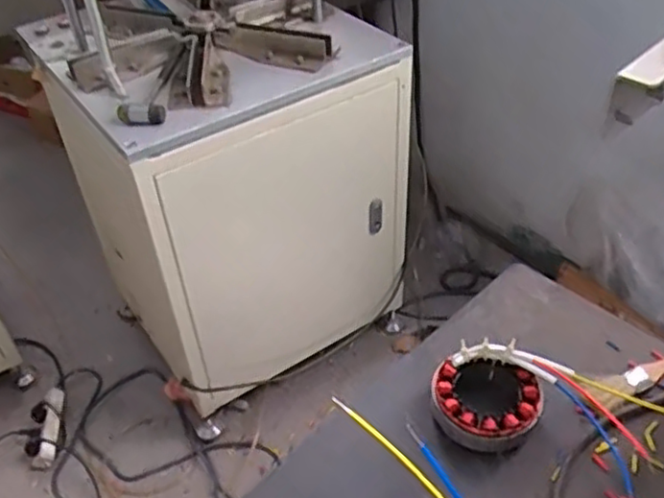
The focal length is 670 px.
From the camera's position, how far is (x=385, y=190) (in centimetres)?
136.0

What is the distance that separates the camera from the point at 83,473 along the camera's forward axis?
142.4 centimetres

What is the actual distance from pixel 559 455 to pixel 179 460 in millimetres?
1060

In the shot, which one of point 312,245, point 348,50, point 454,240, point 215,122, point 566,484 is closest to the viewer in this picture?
point 566,484

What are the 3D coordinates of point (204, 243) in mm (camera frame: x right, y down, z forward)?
(-235, -11, 1234)

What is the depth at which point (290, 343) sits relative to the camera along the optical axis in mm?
1481

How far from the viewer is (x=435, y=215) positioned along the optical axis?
77.16 inches

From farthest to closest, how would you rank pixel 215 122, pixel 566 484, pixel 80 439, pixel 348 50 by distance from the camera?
pixel 80 439
pixel 348 50
pixel 215 122
pixel 566 484

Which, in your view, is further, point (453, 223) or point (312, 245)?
point (453, 223)

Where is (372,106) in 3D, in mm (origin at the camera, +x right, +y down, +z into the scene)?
(74, -258, 1230)

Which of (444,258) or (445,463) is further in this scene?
(444,258)

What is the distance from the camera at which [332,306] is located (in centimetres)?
147.8

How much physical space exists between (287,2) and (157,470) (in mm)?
1002

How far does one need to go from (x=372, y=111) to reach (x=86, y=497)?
0.985 metres

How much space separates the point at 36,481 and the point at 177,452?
299 millimetres

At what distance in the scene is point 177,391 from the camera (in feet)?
5.063

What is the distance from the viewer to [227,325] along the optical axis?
1.388 meters

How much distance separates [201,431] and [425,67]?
1.126 metres

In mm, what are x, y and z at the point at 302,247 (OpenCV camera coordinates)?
(-60, -4, 1364)

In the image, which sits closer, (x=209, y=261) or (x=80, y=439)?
(x=209, y=261)

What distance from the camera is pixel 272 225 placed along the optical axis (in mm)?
1301

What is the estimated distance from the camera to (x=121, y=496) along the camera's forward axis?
1389 mm

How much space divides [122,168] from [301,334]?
554 mm
